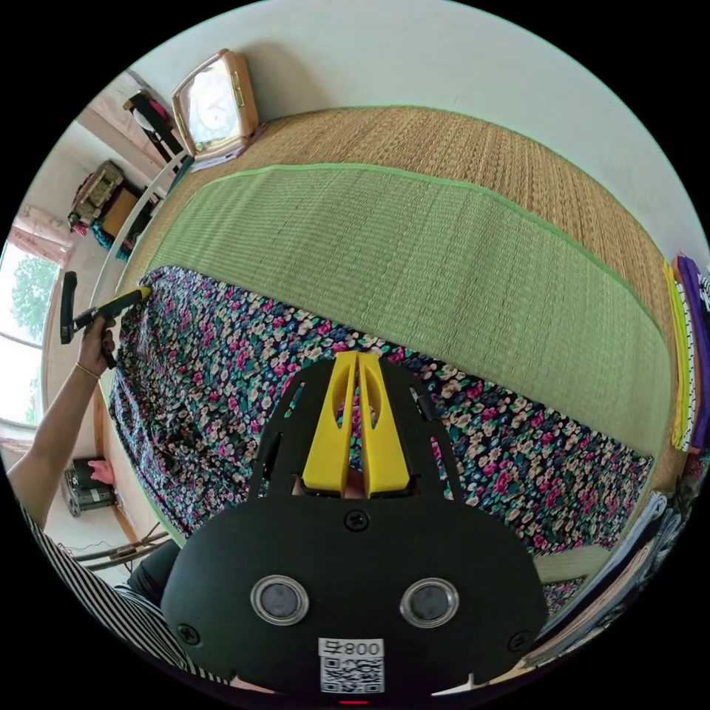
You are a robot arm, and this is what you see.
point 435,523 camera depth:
4 cm
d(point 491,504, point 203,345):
30 cm
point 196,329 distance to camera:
20 cm
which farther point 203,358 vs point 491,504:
point 203,358
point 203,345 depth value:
19 cm
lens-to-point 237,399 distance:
17 cm
